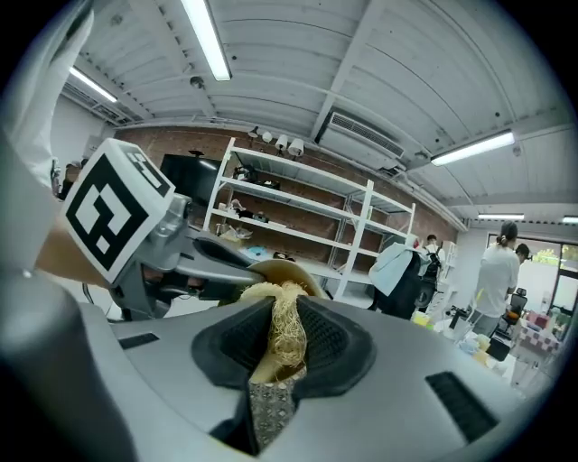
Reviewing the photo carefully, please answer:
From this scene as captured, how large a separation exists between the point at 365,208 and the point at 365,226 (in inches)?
28.66

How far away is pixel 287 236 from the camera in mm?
2291

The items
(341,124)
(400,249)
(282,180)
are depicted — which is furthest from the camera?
(282,180)

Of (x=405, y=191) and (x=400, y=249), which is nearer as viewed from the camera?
(x=400, y=249)

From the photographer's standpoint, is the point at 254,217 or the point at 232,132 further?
the point at 232,132

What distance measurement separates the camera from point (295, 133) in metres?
2.369

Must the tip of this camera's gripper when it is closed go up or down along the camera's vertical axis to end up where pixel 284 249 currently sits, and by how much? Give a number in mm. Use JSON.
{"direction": "down", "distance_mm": 293}

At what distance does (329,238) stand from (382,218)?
4.028ft

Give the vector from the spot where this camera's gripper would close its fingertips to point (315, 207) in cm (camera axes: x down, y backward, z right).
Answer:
(-34.2, -162.9, 37.6)

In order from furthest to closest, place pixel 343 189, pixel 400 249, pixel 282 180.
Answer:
pixel 282 180 > pixel 343 189 > pixel 400 249

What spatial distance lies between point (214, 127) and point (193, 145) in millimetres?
537

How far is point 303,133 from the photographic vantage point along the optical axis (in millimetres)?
2322

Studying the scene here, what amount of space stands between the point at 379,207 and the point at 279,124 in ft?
8.272

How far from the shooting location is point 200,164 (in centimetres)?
171.3

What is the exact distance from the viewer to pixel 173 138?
205.5 cm

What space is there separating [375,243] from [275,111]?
3.057 metres

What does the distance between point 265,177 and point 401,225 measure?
2.987 metres

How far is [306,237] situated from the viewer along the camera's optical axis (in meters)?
1.688

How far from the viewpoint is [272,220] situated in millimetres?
2259

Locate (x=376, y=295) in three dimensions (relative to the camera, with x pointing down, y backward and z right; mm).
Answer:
(593, -1022, 794)

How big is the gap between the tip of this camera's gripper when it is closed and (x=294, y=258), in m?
2.057

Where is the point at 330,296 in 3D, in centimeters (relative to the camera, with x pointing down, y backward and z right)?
(108.7, -201.9, 69.2)

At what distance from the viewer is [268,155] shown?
1.602 meters

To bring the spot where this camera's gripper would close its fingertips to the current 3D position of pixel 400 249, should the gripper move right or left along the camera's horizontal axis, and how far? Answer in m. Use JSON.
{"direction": "right", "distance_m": 0.841}

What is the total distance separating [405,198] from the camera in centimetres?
248.5

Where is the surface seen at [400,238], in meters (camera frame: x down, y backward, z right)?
(0.166, -1.988, 1.987)

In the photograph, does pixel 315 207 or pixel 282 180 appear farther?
pixel 282 180
